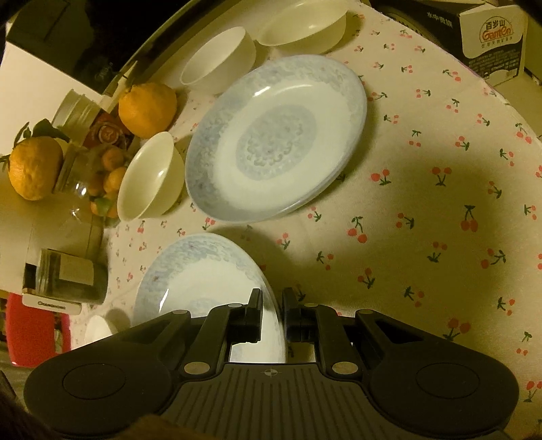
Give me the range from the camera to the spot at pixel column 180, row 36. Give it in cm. approx. 28.9 centimetres
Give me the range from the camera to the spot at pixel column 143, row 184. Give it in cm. approx. 29.3 centimetres
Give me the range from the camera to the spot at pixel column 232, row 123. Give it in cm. approx. 24.6 centimetres
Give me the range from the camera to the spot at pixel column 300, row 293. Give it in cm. approx. 16.5 centimetres
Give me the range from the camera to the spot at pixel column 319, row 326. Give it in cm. approx. 8.1 centimetres
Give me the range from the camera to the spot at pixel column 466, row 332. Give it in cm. approx. 10.2 centimetres
